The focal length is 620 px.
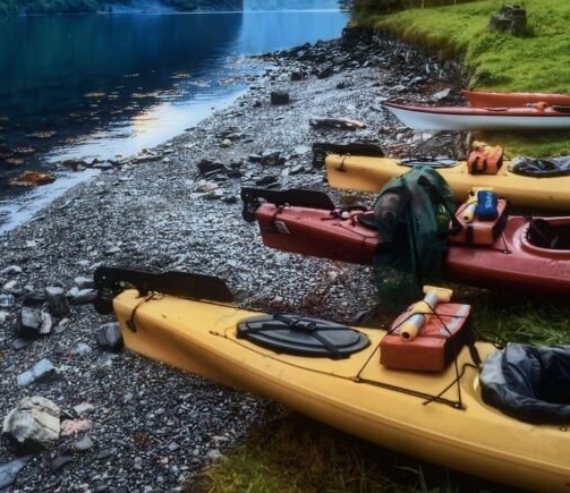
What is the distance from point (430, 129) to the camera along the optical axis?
39.2 feet

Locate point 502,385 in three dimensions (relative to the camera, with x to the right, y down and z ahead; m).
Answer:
(1.33, 0.85, 3.75)

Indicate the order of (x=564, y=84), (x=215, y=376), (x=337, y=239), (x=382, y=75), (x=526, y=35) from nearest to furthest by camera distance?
1. (x=215, y=376)
2. (x=337, y=239)
3. (x=564, y=84)
4. (x=526, y=35)
5. (x=382, y=75)

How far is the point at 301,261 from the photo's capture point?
8.16 metres

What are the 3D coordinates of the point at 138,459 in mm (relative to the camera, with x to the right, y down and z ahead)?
(-1126, 1655, 5086)

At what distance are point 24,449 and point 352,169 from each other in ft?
17.9

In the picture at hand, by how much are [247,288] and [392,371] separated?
3701 mm

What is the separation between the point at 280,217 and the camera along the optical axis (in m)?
6.97

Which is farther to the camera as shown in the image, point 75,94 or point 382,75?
point 75,94

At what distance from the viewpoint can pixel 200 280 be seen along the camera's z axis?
5.65m

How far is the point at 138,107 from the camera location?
24.7 m

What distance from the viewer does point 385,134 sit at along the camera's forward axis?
13.8 meters

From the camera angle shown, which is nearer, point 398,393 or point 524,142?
point 398,393

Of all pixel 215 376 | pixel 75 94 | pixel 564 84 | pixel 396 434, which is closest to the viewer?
pixel 396 434

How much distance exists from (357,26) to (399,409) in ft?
117

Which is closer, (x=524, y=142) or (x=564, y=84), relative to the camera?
(x=524, y=142)

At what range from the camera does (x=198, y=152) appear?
15.5 meters

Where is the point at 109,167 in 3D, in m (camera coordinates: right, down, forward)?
(-4.18, -1.93, 15.27)

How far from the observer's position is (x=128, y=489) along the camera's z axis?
15.8 feet

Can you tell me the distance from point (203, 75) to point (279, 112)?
1656 centimetres

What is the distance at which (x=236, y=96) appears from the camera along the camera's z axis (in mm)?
26283

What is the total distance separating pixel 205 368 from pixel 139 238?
5109 millimetres

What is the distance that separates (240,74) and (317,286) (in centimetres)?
2929
